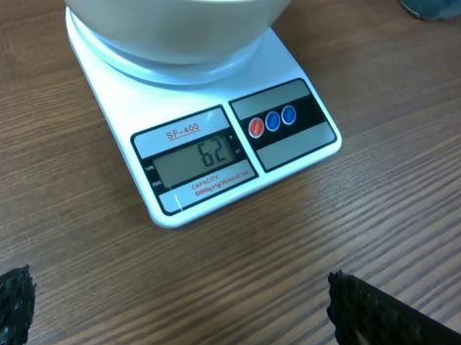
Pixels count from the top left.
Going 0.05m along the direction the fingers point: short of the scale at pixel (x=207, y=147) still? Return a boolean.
True
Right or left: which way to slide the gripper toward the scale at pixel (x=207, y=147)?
right
